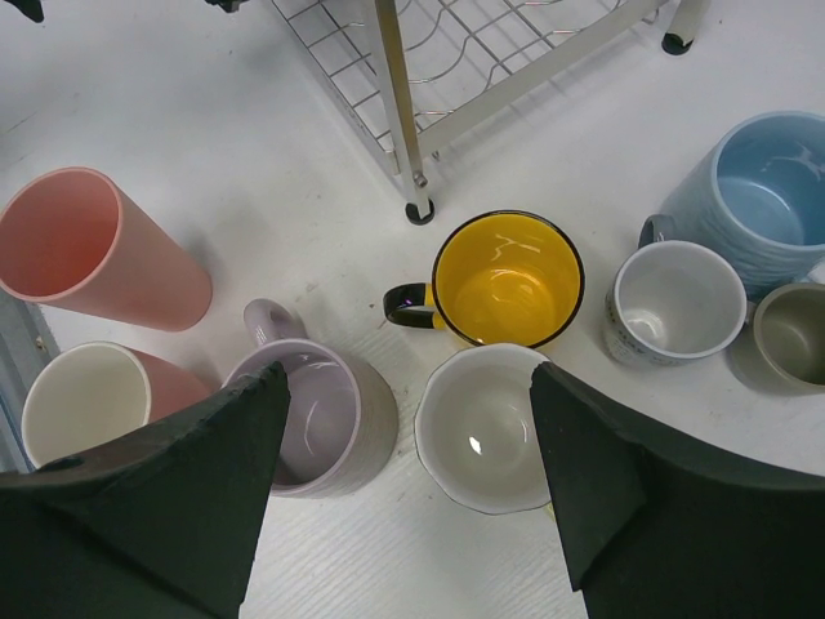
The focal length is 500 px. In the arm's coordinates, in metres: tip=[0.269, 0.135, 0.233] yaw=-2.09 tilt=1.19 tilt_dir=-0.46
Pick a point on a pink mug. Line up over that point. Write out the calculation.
Pink mug: at (81, 250)
Where the gripper would land: (444, 414)
Gap right in the picture ≈ -0.256 m
Gap up in the picture ≈ 0.117 m
Picture right, in the arm's axes = (cos(yaw), sin(yaw)) = (cos(-2.09), sin(-2.09)) = (-0.496, -0.868)
Picture up, in the arm's axes = (-sin(yaw), cos(yaw)) = (0.868, -0.496)
Move = gap right × picture right + gap up × picture up = -0.256 × (-0.496, -0.868) + 0.117 × (0.868, -0.496) = (0.229, 0.164) m
Target = tip + move = (0.269, 0.135) + (0.229, 0.164) = (0.498, 0.299) m
Length of the move = √(0.229² + 0.164²) = 0.282 m
Lined up already (within 0.02 m)? 0.282 ≥ 0.02, so no
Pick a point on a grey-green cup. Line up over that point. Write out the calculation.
Grey-green cup: at (771, 368)
Where the gripper would land: (444, 414)
Gap right in the picture ≈ 0.190 m
Gap up in the picture ≈ 0.030 m
Picture right, in the arm's axes = (cos(yaw), sin(yaw)) = (cos(-2.09), sin(-2.09)) = (-0.496, -0.868)
Picture up, in the arm's axes = (-sin(yaw), cos(yaw)) = (0.868, -0.496)
Move = gap right × picture right + gap up × picture up = 0.190 × (-0.496, -0.868) + 0.030 × (0.868, -0.496) = (-0.068, -0.180) m
Target = tip + move = (0.269, 0.135) + (-0.068, -0.180) = (0.201, -0.045) m
Length of the move = √((-0.068)² + (-0.180)²) = 0.192 m
Lined up already (within 0.02 m)? 0.192 ≥ 0.02, so no
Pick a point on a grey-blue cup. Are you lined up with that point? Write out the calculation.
Grey-blue cup: at (752, 200)
Where the gripper would land: (444, 414)
Gap right in the picture ≈ 0.220 m
Gap up in the picture ≈ 0.160 m
Picture right, in the arm's axes = (cos(yaw), sin(yaw)) = (cos(-2.09), sin(-2.09)) = (-0.496, -0.868)
Picture up, in the arm's axes = (-sin(yaw), cos(yaw)) = (0.868, -0.496)
Move = gap right × picture right + gap up × picture up = 0.220 × (-0.496, -0.868) + 0.160 × (0.868, -0.496) = (0.030, -0.270) m
Target = tip + move = (0.269, 0.135) + (0.030, -0.270) = (0.299, -0.135) m
Length of the move = √(0.030² + (-0.270)²) = 0.272 m
Lined up (within 0.02 m)? 0.272 ≥ 0.02, so no
